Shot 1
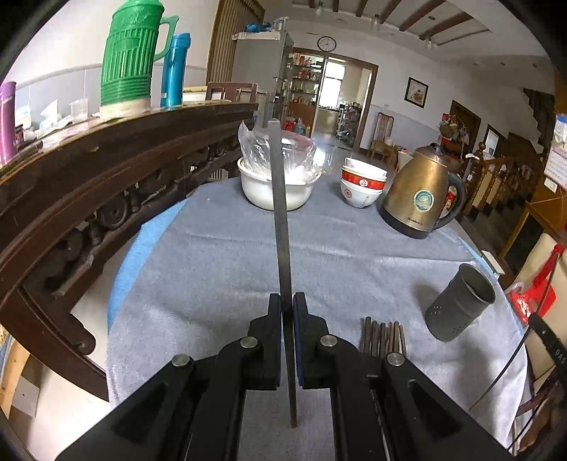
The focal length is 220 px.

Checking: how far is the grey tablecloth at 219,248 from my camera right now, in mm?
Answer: 335 millimeters.
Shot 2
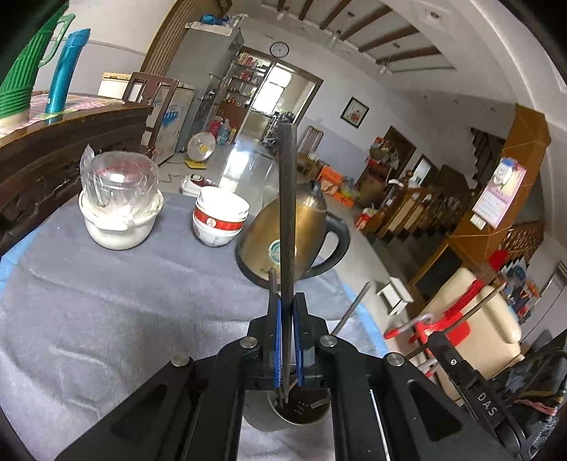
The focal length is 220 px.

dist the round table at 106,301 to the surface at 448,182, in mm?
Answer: 6201 millimeters.
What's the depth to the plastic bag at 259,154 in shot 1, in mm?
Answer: 382 millimeters.
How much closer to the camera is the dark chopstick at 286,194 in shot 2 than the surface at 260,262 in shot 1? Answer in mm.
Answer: 243 millimeters.
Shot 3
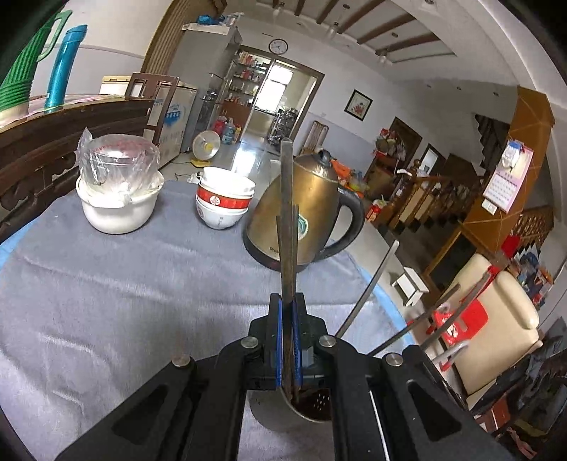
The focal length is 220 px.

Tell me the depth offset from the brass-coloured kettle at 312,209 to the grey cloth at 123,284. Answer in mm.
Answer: -116 millimeters.
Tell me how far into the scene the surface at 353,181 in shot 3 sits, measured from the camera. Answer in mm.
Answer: 4008 millimeters.
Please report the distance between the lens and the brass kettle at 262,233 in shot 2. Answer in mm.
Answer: 417 millimeters.
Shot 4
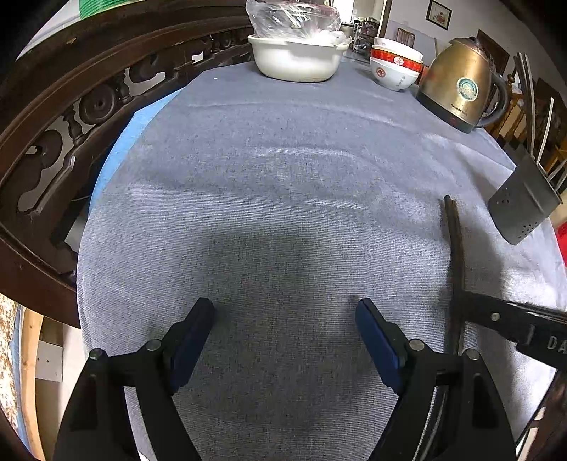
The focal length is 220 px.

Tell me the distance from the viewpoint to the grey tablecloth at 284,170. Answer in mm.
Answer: 174 millimeters.
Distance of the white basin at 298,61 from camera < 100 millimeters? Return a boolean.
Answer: False
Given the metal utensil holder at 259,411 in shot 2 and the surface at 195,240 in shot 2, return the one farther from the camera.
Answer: The surface at 195,240 in shot 2.
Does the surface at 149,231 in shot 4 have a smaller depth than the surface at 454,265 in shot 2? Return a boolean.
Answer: True
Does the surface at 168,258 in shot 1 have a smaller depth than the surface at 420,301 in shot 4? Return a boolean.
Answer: False
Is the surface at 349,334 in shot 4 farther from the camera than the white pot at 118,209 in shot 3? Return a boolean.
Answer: False
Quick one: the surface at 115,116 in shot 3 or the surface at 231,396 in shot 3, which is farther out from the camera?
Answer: The surface at 115,116 in shot 3.
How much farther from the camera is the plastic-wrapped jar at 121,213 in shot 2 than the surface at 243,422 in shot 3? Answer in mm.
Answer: 97 millimeters.
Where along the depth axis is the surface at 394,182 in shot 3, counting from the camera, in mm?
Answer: 4111 millimeters.
